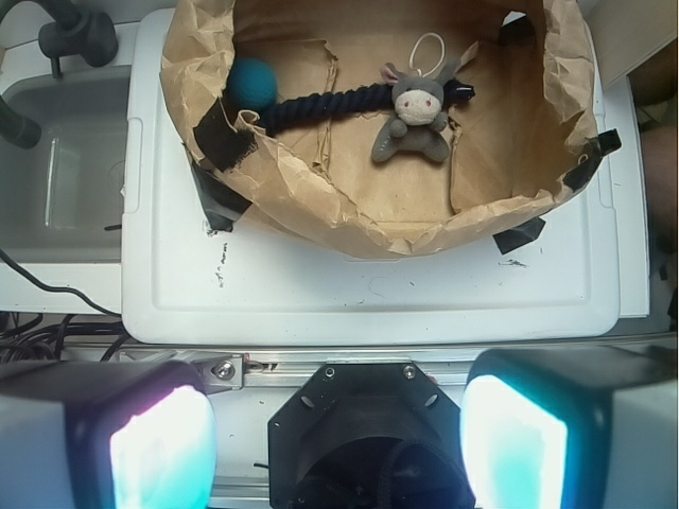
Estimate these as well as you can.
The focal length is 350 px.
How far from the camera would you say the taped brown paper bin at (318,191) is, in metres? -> 0.163 m
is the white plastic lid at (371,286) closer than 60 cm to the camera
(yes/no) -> yes
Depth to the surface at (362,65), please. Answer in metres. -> 0.288 m
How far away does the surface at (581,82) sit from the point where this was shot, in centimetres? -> 18.0 cm
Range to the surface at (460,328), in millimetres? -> 280 mm
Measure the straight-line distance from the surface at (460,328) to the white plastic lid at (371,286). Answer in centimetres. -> 8.0 cm
